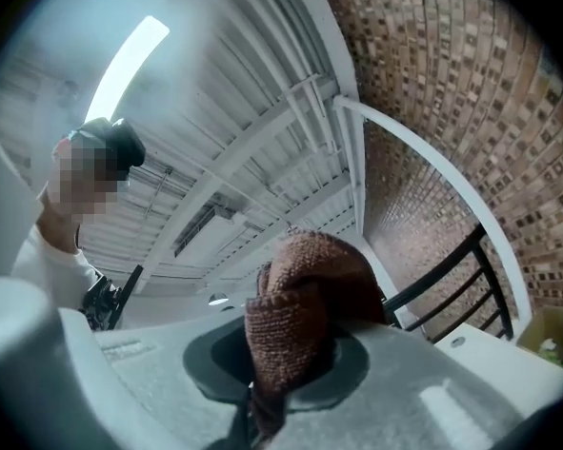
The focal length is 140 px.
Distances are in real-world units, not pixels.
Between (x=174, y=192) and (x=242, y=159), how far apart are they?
1051mm

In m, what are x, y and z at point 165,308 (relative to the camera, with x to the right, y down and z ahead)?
(-3.156, 2.236, 2.909)

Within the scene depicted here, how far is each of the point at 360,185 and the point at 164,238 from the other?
11.282 feet

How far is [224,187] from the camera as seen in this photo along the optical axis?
1.973 meters

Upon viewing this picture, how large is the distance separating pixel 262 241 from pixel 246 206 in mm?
1301

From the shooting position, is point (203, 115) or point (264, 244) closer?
point (203, 115)

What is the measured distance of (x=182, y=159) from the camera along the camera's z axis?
1386mm

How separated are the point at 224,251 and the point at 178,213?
1.812 metres

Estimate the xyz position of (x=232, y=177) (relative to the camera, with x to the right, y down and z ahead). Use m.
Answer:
(-0.668, -0.662, 1.897)

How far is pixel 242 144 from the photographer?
137.2 centimetres

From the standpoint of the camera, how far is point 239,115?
130.9 centimetres

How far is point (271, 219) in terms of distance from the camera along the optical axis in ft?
10.103

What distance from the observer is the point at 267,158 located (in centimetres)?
188.0

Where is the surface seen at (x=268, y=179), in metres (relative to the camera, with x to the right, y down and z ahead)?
(-0.199, -0.686, 2.113)

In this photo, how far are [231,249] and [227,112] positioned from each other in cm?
287.5

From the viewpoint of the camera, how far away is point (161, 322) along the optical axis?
2.596 meters

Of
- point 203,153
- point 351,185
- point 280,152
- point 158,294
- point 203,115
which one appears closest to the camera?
point 203,115

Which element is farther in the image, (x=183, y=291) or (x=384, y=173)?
(x=183, y=291)

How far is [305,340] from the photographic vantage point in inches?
2.33

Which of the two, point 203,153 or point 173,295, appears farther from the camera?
point 173,295

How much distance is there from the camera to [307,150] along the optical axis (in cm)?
190.4

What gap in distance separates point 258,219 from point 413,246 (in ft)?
9.125

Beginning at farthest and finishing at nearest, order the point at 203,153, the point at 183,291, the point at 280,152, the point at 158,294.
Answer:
1. the point at 183,291
2. the point at 158,294
3. the point at 280,152
4. the point at 203,153
